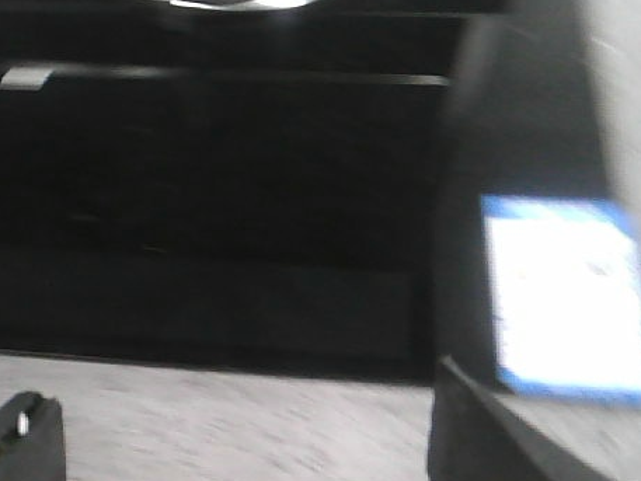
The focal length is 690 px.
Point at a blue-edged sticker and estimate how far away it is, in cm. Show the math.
Position in the image: (567, 293)
Endpoints: (559, 199), (579, 397)
Span in pixels = √((579 − 559)² + (397 − 199)²) = 199 px
Actual span ≈ 7.0 cm
Depth = focal length × actual span ÷ span in pixels = 690 × 7.0 ÷ 199 = 24.3 cm
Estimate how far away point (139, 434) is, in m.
0.234
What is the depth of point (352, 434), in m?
0.230
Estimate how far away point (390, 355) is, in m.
0.234
